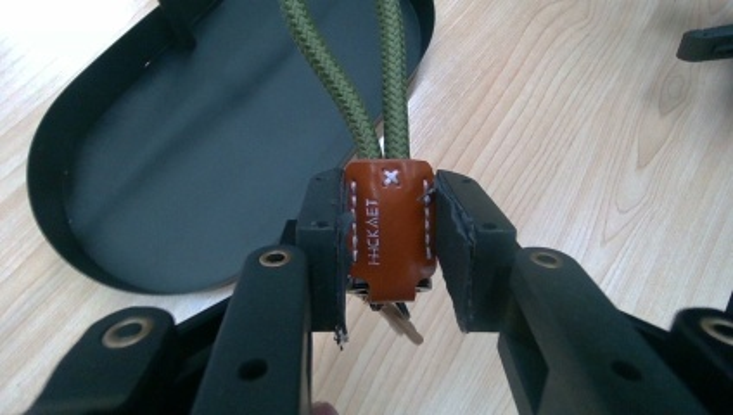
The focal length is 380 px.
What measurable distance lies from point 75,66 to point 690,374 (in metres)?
0.336

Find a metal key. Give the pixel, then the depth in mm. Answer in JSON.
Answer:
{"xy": [398, 317], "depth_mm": 113}

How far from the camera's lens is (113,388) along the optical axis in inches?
1.93

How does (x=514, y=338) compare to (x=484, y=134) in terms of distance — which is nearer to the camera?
(x=514, y=338)

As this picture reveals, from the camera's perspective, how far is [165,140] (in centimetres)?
24.8

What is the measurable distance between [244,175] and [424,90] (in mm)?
145

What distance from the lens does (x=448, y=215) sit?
0.092 meters

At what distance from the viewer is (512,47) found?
11.87 inches

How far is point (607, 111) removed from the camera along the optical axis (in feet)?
0.982

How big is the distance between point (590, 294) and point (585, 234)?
0.239m

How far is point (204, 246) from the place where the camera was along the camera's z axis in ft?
0.777

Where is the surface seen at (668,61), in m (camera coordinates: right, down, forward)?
(0.259, -0.126, 0.320)

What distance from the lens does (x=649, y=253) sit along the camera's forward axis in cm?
27.5

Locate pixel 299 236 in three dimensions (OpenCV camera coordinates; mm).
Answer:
(-14, 6, 79)

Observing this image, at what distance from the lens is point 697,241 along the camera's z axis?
28.3 centimetres

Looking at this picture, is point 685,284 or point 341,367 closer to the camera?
point 341,367

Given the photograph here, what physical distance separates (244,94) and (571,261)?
24.4cm

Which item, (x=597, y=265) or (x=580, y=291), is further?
(x=597, y=265)
